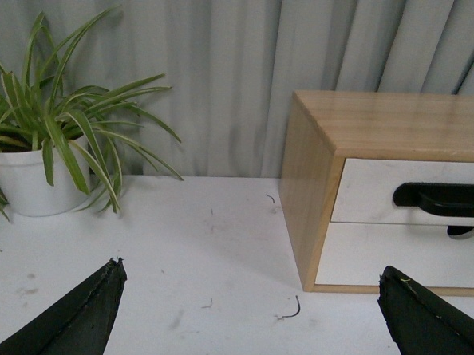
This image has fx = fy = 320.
how far is the handle located at x=446, y=199 off the gripper centerline, left or right? Reply in plain English.
=> Close to 23.4cm right.
9cm forward along the gripper axis — would that still leave it short of the handle located at x=446, y=199? (Y/N)
=> Y.
